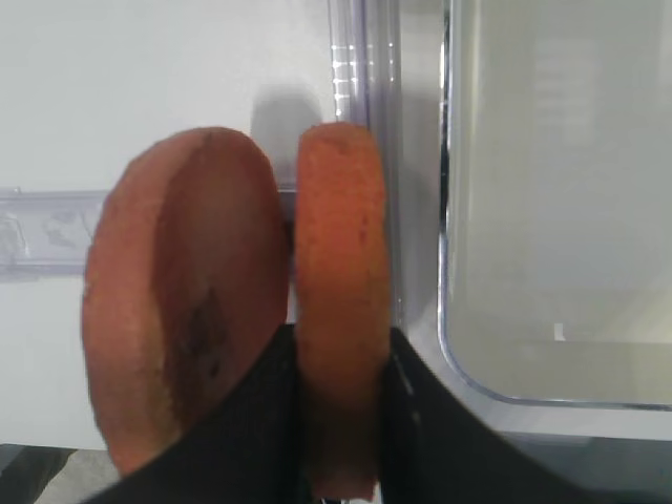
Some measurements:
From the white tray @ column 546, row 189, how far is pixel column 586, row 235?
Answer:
2 cm
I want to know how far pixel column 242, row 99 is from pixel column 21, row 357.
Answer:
16 cm
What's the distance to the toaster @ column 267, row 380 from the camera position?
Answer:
I don't see a toaster.
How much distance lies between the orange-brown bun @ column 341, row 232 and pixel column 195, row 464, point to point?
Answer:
4 cm
